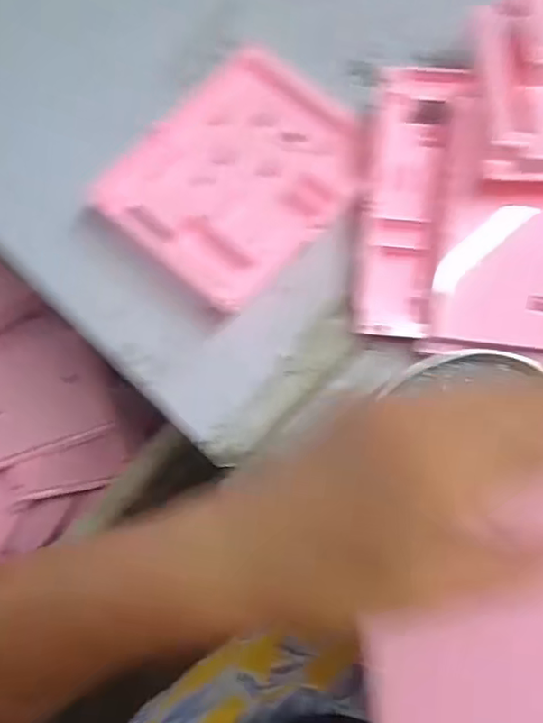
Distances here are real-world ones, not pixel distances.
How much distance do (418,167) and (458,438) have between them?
260 millimetres

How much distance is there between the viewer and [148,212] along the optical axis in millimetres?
415

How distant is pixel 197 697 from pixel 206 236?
1.106 ft

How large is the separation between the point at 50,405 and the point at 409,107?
504 millimetres

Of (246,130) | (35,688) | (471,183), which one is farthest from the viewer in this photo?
(246,130)

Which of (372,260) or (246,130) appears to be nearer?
(372,260)

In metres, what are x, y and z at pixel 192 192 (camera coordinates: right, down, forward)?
(-0.053, -0.105, 0.422)

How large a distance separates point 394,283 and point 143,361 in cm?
16.7

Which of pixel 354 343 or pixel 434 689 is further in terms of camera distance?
pixel 354 343

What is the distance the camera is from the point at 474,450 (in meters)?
0.18

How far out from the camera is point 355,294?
39.0 centimetres

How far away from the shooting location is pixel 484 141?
14.83 inches

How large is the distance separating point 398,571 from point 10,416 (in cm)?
61.0

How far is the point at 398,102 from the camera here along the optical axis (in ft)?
1.34

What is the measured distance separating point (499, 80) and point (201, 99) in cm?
18.8

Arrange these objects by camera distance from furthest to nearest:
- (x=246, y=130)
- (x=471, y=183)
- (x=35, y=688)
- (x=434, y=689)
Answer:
(x=246, y=130) → (x=471, y=183) → (x=35, y=688) → (x=434, y=689)

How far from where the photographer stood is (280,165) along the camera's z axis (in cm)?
43.1

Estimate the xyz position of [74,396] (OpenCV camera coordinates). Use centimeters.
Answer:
(-24.1, 4.6, 72.6)

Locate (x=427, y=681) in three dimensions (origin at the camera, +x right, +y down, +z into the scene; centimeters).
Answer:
(6.2, 12.7, 21.7)

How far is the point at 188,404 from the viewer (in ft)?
1.28

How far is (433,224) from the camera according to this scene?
0.39 meters

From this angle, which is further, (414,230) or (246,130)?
(246,130)

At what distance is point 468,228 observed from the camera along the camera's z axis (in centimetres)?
38.7
